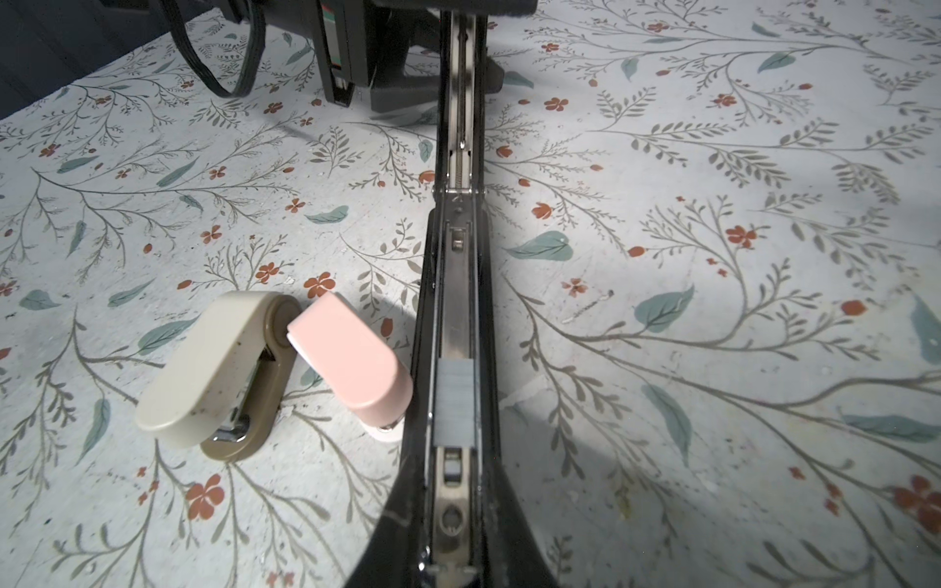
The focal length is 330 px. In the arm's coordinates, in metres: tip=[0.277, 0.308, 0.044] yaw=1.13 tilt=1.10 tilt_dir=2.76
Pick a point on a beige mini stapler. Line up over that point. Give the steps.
Beige mini stapler: pixel (210, 401)
Spot straight below the gripper: (460, 490)
Error right in the picture ≈ -0.084 m
Error up in the picture ≈ 0.023 m
Picture right, in the arm's axes = (cos(yaw), sin(yaw)) = (cos(1.13), sin(1.13)) = (0.427, 0.904)
Picture up, in the arm's axes = (-sin(yaw), cos(yaw)) = (-0.904, 0.427)
Move = error right × picture right + error up × picture up = -0.084 × (0.427, 0.904) + 0.023 × (-0.904, 0.427) = (-0.057, -0.066) m
Goal = tip + move = (0.277, 0.308) + (-0.057, -0.066) = (0.220, 0.242) m
Length of the move = √((-0.057)² + (-0.066)²) = 0.087 m
Lined up to begin with (within 0.02 m)? 0.087 ≥ 0.02, so no
